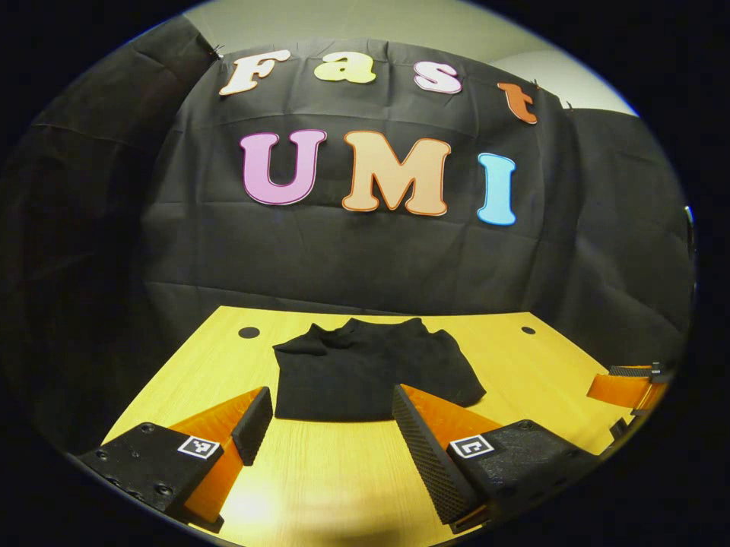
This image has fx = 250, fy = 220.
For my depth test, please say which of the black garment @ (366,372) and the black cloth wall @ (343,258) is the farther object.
the black cloth wall
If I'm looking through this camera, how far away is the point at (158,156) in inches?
about 20.6 in
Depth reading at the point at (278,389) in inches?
about 13.1 in
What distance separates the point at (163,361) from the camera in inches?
about 25.3 in
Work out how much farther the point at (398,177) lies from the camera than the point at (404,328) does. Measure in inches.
about 4.1 in
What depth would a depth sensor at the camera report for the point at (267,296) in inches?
about 30.0 in
